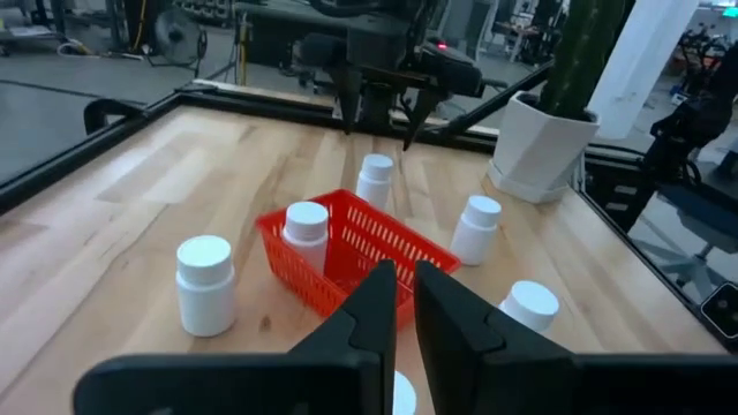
Q1. With x set to the cap near (528, 304)'s center column, would img[:, :x] contain the bottle near (205, 281)'s center?
a. no b. yes
A1. b

Q2. Rotate this picture by 180°. Which side is the cap near (528, 304) on relative to the bottle near (205, 281), right or left?
a. right b. left
A2. b

